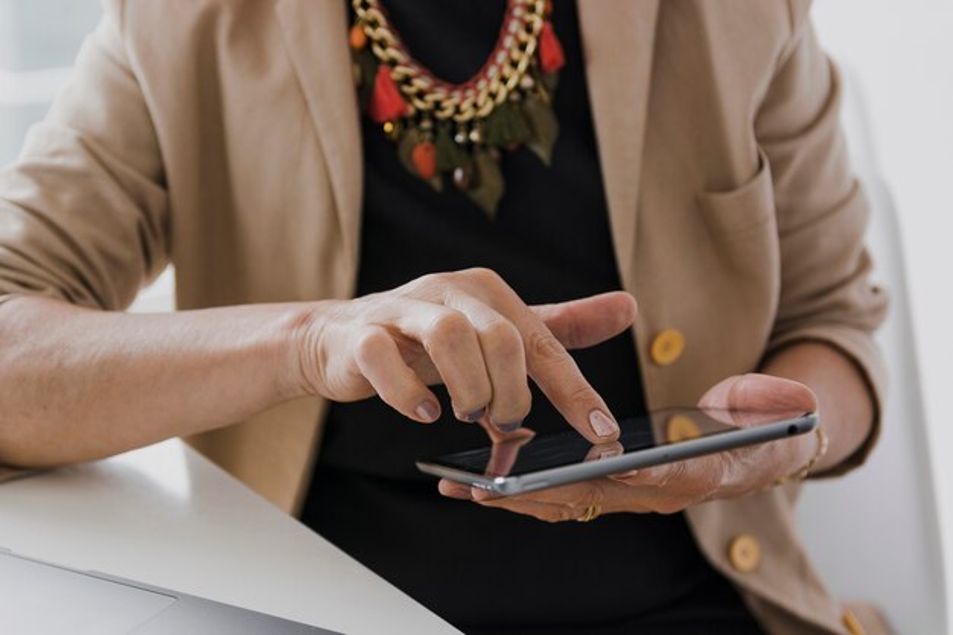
The distance between the camera and the tablet comes out to 0.90 m.
The straight-line distance between the tablet at (612, 457) and the green leaf charm at (541, 128) is 0.39 m.
The distance between the lens and the green leaf charm at (541, 128) is 1.25 m.
Looking through the camera, the point at (294, 213) is about 1.24 m away.
The picture puts the point at (188, 282) at a depth of 1.28 m.
From the viewpoint of this photo, the point at (679, 121) is 1.27 m away.
Relative to the camera, the point at (407, 474) sits at a depth of 1.24 m.
